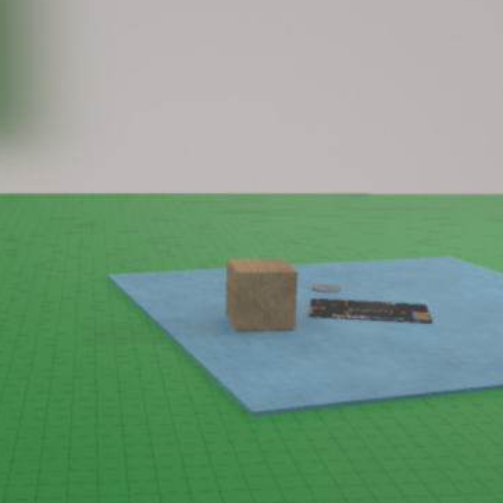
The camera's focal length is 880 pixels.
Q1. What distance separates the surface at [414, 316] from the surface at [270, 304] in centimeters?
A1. 12

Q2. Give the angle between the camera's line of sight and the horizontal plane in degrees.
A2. 11

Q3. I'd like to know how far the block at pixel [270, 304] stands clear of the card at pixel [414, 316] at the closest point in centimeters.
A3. 2

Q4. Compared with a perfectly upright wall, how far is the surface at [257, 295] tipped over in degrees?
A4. 0

